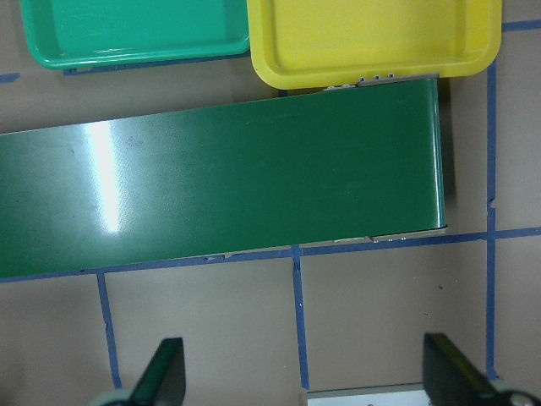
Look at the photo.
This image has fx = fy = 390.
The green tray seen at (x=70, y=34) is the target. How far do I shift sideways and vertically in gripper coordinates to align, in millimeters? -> 241 left, 216 up
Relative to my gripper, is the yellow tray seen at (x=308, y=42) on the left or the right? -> right
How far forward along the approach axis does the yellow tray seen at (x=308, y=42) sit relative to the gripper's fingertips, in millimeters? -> 308
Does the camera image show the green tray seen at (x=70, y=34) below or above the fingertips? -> above
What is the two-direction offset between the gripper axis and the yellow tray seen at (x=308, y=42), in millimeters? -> 29 right, 206 up
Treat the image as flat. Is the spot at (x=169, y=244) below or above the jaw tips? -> above
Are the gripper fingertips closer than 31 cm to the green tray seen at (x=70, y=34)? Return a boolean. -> false
